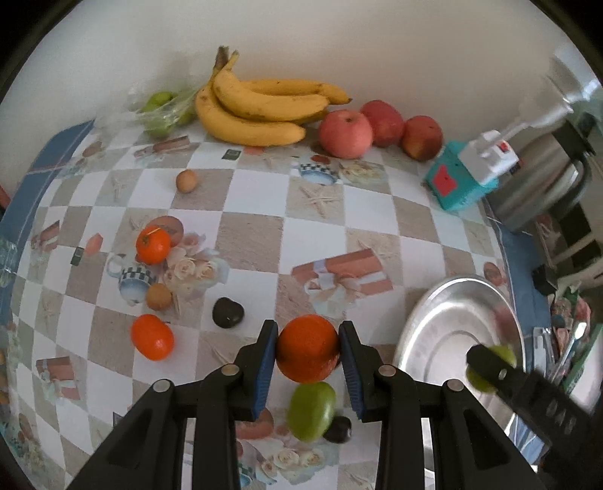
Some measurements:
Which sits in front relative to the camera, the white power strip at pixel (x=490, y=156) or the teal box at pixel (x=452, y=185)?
The white power strip

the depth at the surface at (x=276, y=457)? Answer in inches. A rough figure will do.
6 inches

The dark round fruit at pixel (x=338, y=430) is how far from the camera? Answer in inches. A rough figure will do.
6 inches

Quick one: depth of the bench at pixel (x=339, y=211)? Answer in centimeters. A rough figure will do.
26 centimeters

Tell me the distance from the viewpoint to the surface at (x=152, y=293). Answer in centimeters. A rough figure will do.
17 centimeters

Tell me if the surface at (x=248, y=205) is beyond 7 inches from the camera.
Yep

